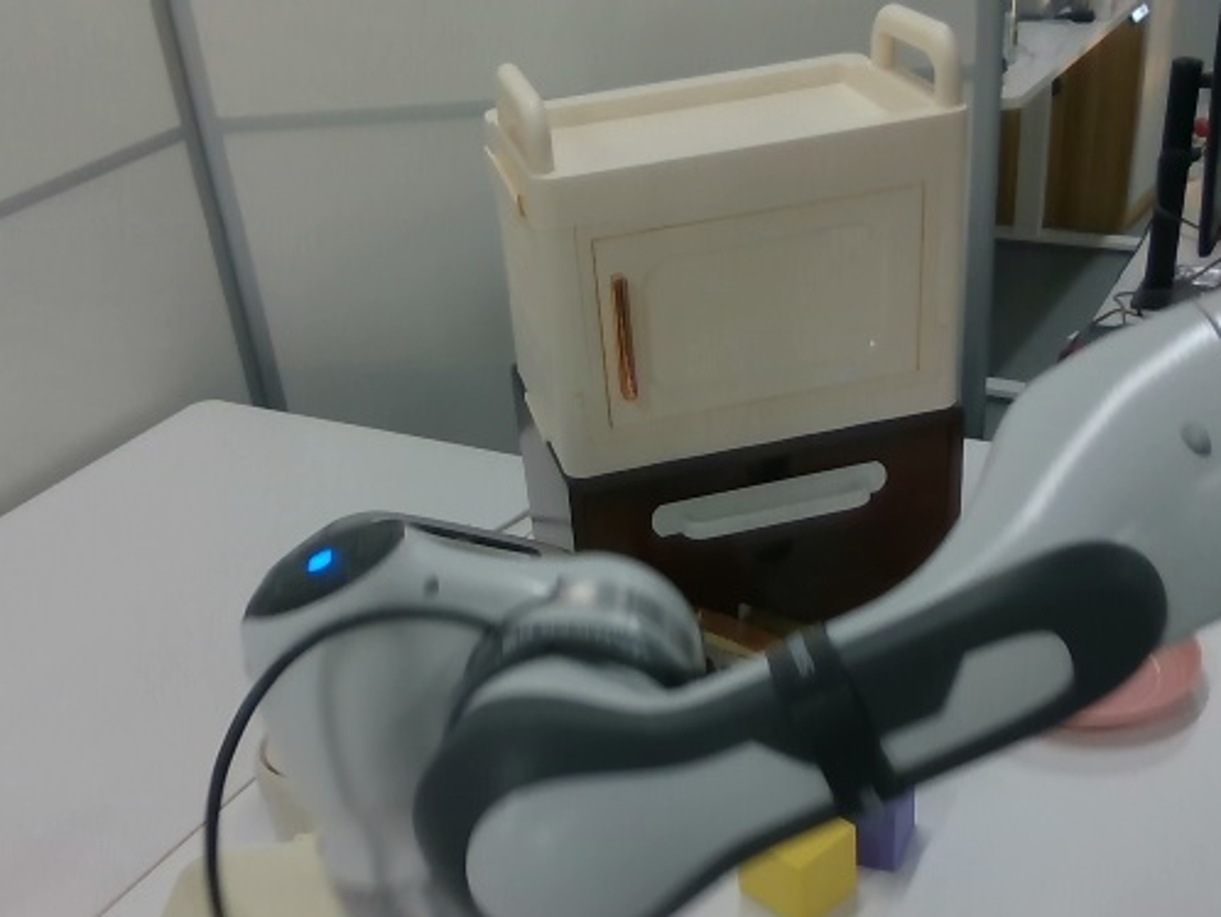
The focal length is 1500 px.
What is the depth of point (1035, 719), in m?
0.487
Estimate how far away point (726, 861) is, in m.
0.496
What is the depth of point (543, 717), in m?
0.485
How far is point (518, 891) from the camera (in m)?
0.485
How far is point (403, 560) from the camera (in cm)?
55.8
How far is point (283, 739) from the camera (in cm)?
57.9
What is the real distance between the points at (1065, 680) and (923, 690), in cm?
4.7
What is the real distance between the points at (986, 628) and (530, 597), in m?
0.178
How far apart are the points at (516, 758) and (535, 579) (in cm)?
10.5
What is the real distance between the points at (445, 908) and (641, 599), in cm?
15.2
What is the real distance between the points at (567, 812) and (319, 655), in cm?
13.0
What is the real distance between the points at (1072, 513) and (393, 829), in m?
0.285
